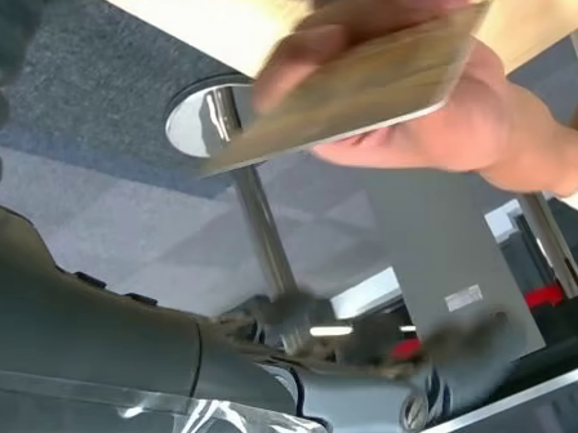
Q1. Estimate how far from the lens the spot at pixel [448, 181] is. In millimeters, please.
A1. Depth: 999 mm.

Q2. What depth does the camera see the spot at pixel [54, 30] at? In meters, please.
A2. Roughly 1.242 m from the viewpoint.

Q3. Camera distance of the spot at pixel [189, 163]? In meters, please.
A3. Around 1.834 m.

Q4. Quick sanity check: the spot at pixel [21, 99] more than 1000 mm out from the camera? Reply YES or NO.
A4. YES.

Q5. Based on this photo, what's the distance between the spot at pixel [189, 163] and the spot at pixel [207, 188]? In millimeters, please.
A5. Approximately 185 mm.

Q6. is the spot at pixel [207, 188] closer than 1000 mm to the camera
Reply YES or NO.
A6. NO.

